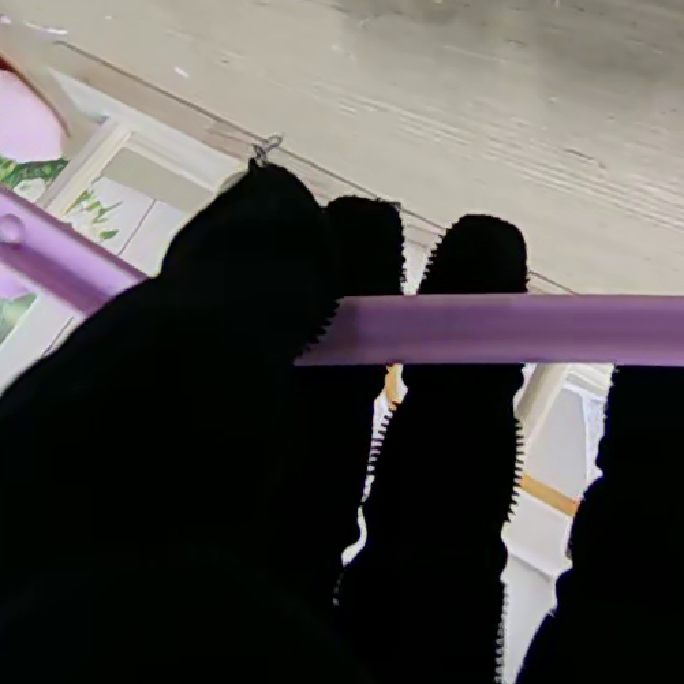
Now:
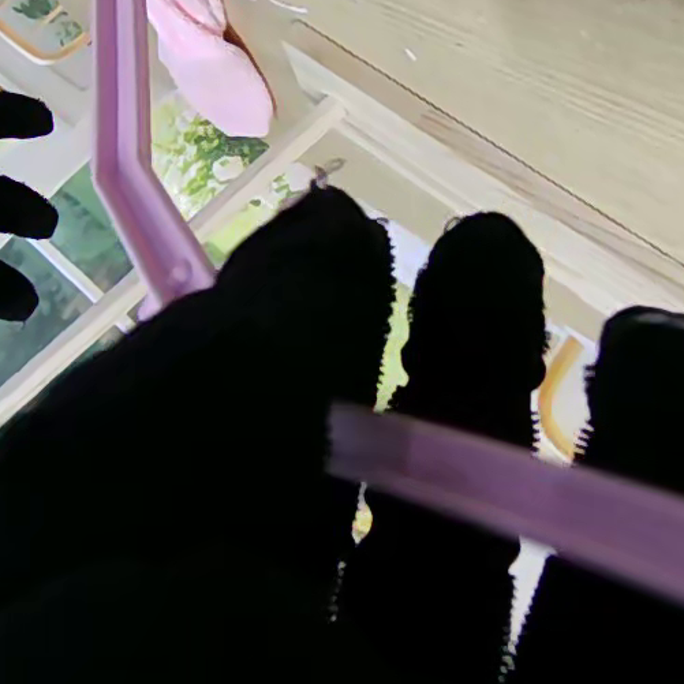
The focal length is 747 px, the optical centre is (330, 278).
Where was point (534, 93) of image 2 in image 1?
[305, 103]
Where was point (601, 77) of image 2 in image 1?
[360, 86]
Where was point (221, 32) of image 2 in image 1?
out of view
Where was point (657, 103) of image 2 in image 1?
[416, 107]
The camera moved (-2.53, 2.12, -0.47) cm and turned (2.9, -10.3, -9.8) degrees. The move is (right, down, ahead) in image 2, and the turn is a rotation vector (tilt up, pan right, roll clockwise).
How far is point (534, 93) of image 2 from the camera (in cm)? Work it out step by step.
In image 1: (305, 103)
Lens distortion: small
Without the rotation = (305, 103) rotated by (-2.9, 10.3, 9.8) degrees = (466, 150)
Disparity in x = 466 - 534 = -68 px
Pixels from centre = 466 - 330 = 136 px
Depth = (focal length × move right - pixels from centre × move ahead) / disparity = (747 × (-2.53) - 136 × (-0.47)) / (-68) = (-1889.91 - (-63.92)) / (-68) = -1825.99 / (-68) = 26.9 cm
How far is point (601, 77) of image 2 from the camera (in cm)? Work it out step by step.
In image 1: (360, 86)
Lens distortion: small
Without the rotation = (360, 86) rotated by (-2.9, 10.3, 9.8) degrees = (525, 141)
Disparity in x = 525 - 601 = -76 px
Pixels from centre = 525 - 330 = 195 px
Depth = (focal length × move right - pixels from centre × move ahead) / disparity = (747 × (-2.53) - 195 × (-0.47)) / (-76) = (-1889.91 - (-91.65)) / (-76) = -1798.26 / (-76) = 23.7 cm
